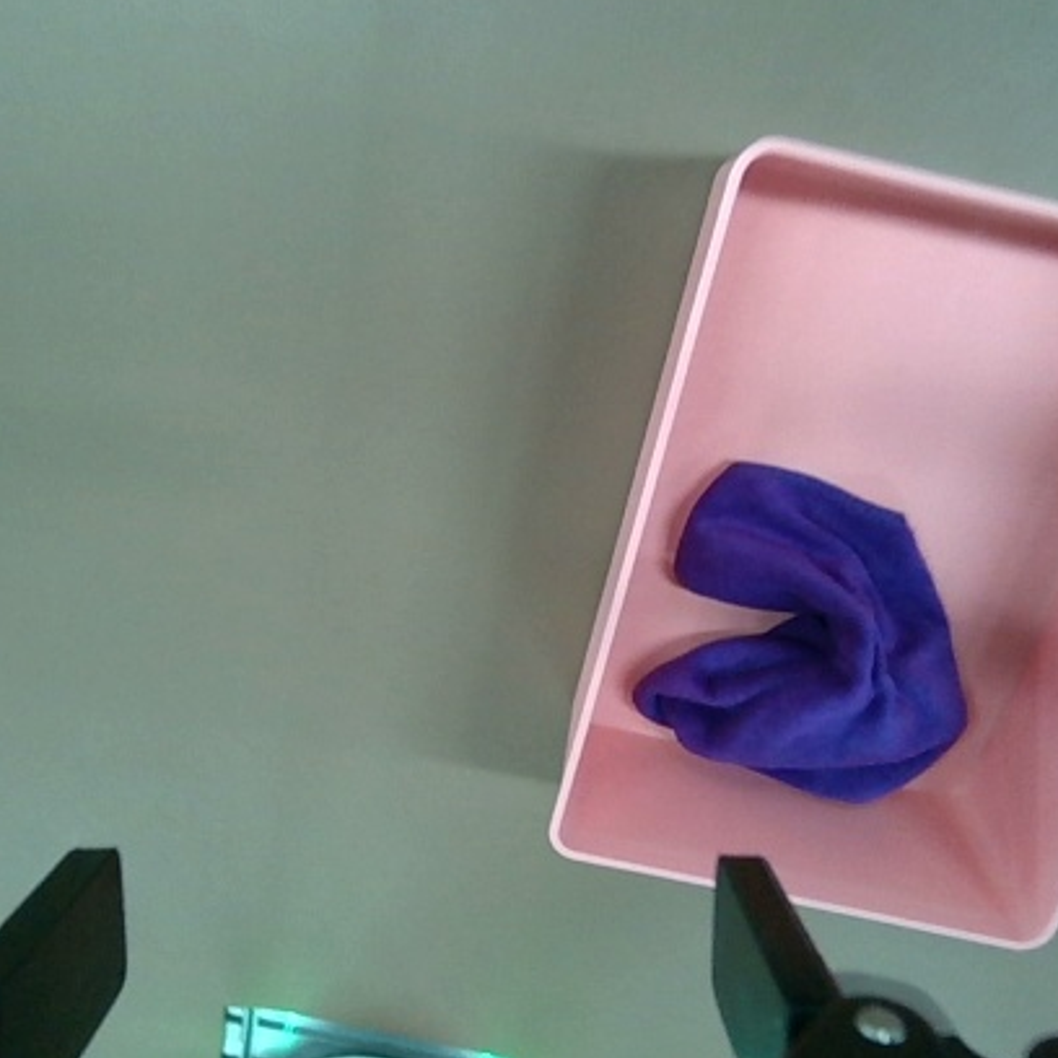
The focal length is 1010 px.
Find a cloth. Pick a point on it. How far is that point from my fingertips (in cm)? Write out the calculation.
Where the fingertips would meet: pixel (430, 877), depth ≈ 16.4 cm
Cloth: pixel (838, 704), depth ≈ 46.7 cm
Forward = object depth − fingertip depth = 46.7 − 16.4 = 30.3 cm
Right of the fingertips ≈ 17.1 cm
Down from the fingertips ≈ 3.0 cm
Straight-line distance = √(forward² + right² + down²) = √(30.3² + 17.1² + 3.0²) = 34.9 cm
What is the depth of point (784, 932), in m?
0.124
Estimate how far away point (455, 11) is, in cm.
42.2
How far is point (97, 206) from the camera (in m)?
0.464
